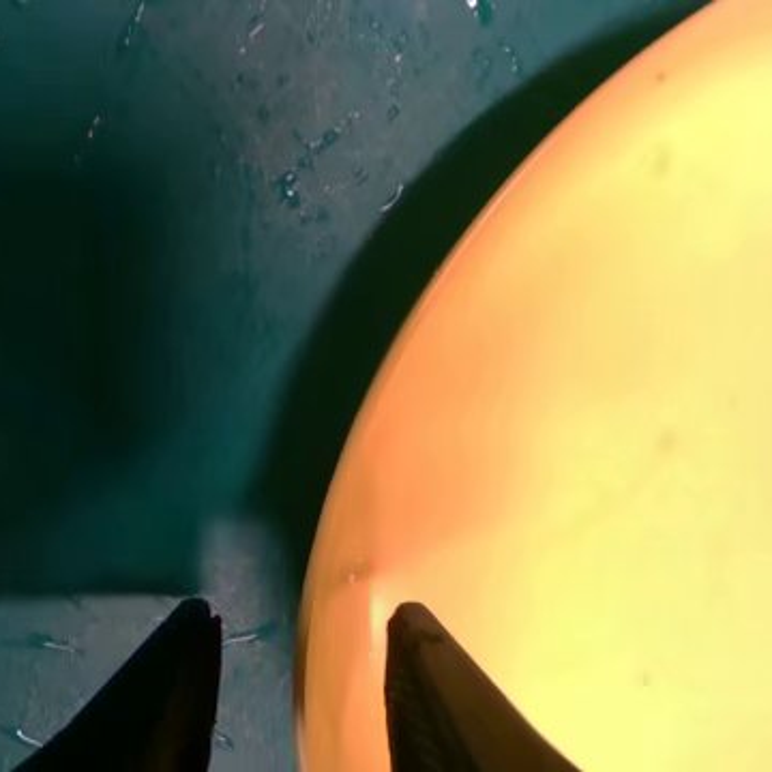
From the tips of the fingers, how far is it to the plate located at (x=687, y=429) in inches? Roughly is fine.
3 in.
